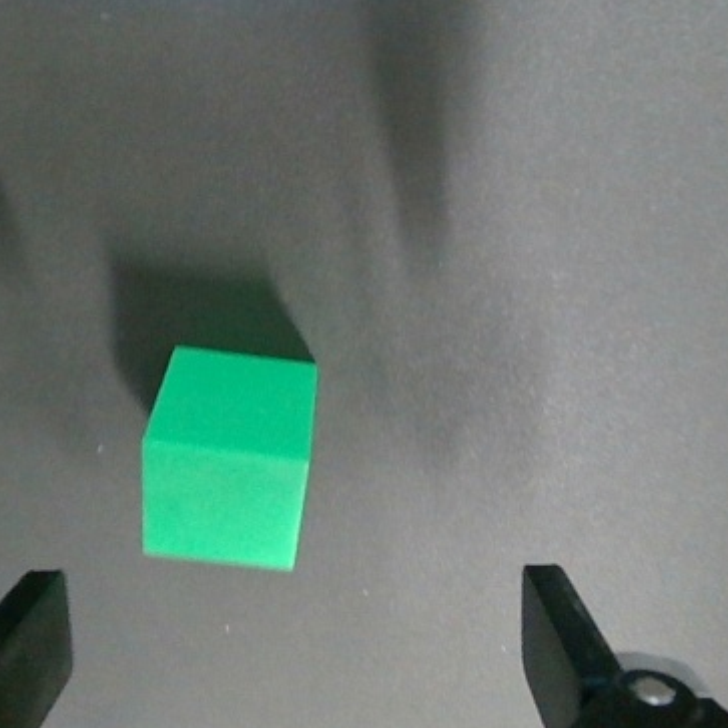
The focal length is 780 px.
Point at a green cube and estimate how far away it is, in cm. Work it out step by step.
Pixel: (231, 422)
Edges: (212, 561), (238, 354)
Span in the image = √((238 - 212)² + (561 - 354)²) = 209 px
Actual span ≈ 4.7 cm
Distance = focal length · actual span / span in the image = 780 · 4.7 / 209 = 17.5 cm
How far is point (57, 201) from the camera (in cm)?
16.6
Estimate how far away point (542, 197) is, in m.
0.163
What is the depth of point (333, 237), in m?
0.169
